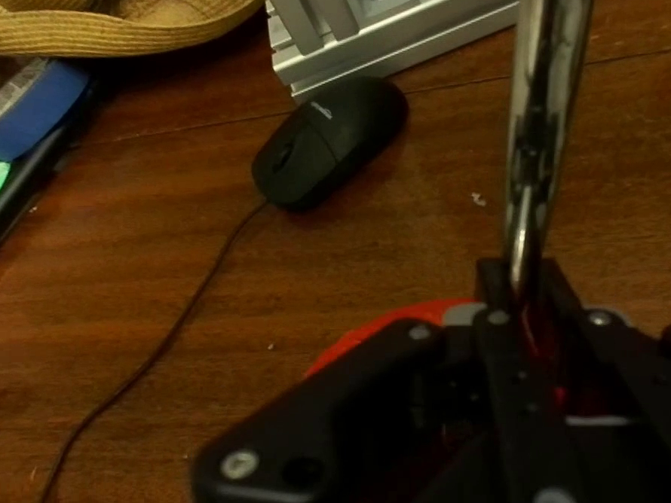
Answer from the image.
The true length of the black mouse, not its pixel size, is 10.3 cm.
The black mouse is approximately 5.3 cm in width.
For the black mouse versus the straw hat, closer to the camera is the black mouse.
